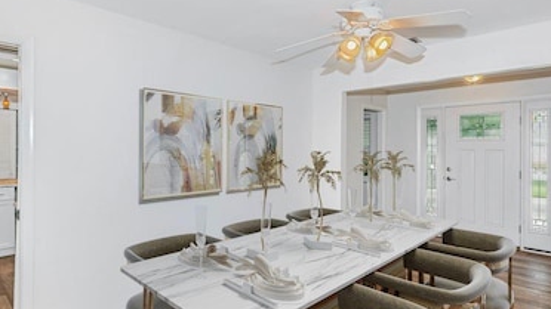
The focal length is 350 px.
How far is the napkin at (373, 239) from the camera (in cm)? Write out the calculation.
Opposite edges: (350, 232), (391, 248)
Physical size ~ 26.6 cm
Size in pixels = sqrt((391 - 350)**2 + (248 - 232)**2) = 44 px
Depth = focal length * physical size / size in pixels = 350 * 26.6 / 44 = 211.6 cm
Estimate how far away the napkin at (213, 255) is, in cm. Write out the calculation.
Opposite edges: (180, 258), (239, 262)
Physical size ~ 32.7 cm
Size in pixels = sqrt((239 - 180)**2 + (262 - 258)**2) = 59 px
Depth = focal length * physical size / size in pixels = 350 * 32.7 / 59 = 194.0 cm
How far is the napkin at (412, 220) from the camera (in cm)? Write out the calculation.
Opposite edges: (394, 214), (434, 225)
Physical size ~ 32.2 cm
Size in pixels = sqrt((434 - 394)**2 + (225 - 214)**2) = 41 px
Depth = focal length * physical size / size in pixels = 350 * 32.2 / 41 = 274.9 cm
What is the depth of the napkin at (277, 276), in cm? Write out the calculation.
Opposite edges: (248, 256), (303, 295)
Physical size ~ 29.5 cm
Size in pixels = sqrt((303 - 248)**2 + (295 - 256)**2) = 67 px
Depth = focal length * physical size / size in pixels = 350 * 29.5 / 67 = 154.1 cm
